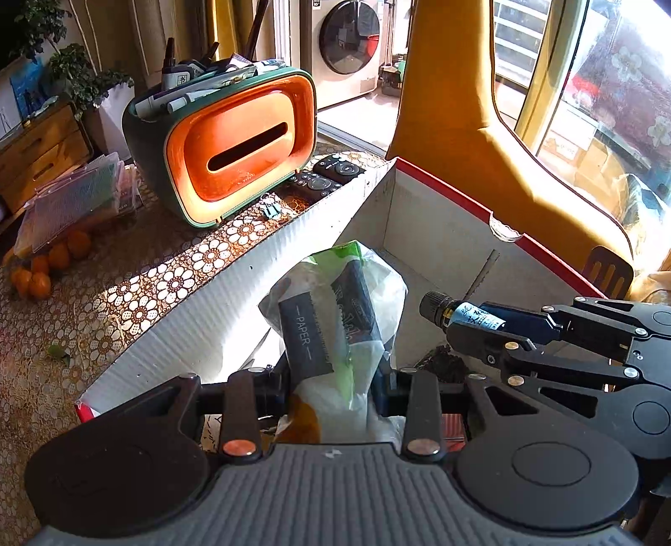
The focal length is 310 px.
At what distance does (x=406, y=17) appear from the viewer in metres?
1.614

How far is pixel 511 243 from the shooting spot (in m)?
0.197

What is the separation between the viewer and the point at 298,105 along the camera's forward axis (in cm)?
30.6

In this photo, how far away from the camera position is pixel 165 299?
0.919 feet

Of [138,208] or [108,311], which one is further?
[138,208]

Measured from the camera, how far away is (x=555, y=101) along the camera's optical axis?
1.997 ft

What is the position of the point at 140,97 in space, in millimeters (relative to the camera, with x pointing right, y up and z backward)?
(-210, 200, -255)

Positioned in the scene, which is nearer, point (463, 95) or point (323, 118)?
point (463, 95)

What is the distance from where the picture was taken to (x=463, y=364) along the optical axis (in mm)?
221

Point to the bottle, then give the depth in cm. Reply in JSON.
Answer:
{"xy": [466, 313], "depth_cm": 16.6}

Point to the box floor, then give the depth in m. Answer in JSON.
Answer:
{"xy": [418, 327], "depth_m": 0.266}

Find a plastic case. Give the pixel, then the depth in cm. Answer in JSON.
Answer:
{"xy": [76, 198], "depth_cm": 30.8}

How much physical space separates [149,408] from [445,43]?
56.7 centimetres

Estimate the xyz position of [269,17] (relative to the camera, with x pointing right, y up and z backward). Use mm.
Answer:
(-272, 1154, -1002)

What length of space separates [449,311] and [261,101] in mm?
255

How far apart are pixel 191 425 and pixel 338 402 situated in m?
0.046

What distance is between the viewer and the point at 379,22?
145.0 centimetres

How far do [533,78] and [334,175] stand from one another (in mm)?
751

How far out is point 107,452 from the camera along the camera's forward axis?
4.8 cm

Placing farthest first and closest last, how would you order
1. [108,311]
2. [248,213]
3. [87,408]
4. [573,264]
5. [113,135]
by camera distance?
[113,135] → [573,264] → [248,213] → [108,311] → [87,408]
